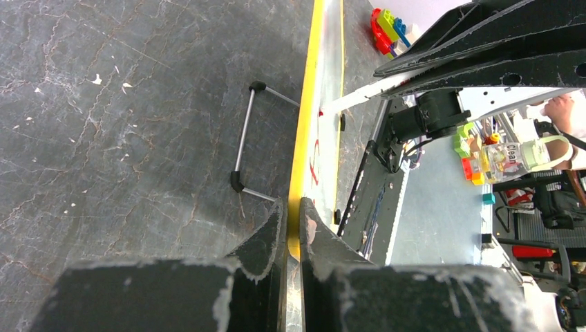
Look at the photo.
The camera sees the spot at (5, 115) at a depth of 23.2 centimetres.
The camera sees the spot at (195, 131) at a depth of 33.4 centimetres.
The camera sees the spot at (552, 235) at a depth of 326.1 centimetres.
